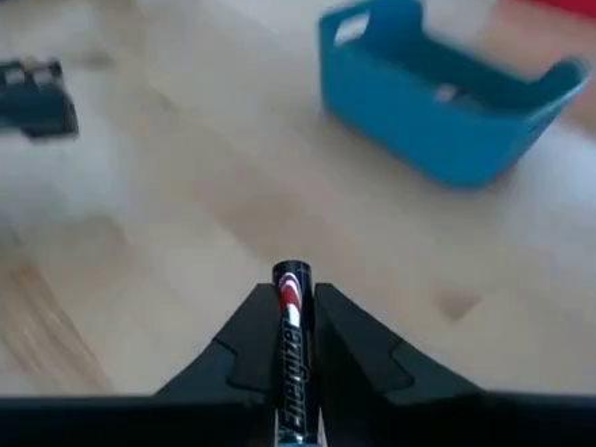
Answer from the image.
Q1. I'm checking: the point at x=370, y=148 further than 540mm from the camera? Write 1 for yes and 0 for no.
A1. 0

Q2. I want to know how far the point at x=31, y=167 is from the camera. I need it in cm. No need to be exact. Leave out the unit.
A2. 27

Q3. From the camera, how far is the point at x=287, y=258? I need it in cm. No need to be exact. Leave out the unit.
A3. 24

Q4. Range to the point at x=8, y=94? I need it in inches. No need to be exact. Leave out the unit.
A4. 8

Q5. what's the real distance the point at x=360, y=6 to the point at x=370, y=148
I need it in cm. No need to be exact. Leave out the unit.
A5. 11

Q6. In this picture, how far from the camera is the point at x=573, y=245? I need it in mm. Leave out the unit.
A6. 257

